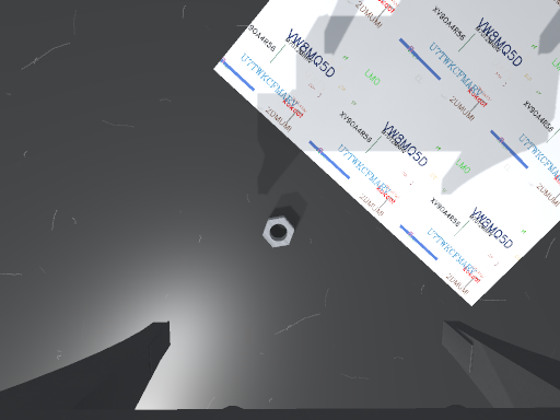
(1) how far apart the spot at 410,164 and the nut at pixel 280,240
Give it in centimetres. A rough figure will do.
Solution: 9
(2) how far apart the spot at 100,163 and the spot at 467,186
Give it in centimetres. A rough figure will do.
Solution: 22
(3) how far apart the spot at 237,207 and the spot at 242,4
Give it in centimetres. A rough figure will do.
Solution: 11
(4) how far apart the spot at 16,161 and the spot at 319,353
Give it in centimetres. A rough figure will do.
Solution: 22
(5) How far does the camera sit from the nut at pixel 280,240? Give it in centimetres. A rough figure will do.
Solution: 16
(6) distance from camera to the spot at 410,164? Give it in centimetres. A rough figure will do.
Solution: 16
